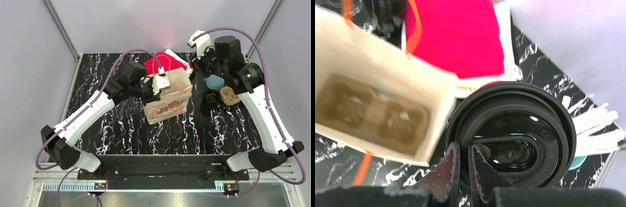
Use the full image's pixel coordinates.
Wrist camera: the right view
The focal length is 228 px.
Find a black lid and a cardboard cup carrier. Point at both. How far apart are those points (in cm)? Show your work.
Black lid: at (516, 141), depth ~ 14.5 cm
Cardboard cup carrier: at (372, 112), depth ~ 45.7 cm
Gap in the image plane ~ 22.4 cm
Depth gap = 45.7 - 14.5 = 31.2 cm
Distance = sqrt(gap in the image plane**2 + depth gap**2) = sqrt(22.4**2 + 31.2**2) = 38.4 cm
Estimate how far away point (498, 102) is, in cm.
13.9
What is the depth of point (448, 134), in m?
0.153
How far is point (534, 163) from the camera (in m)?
0.147
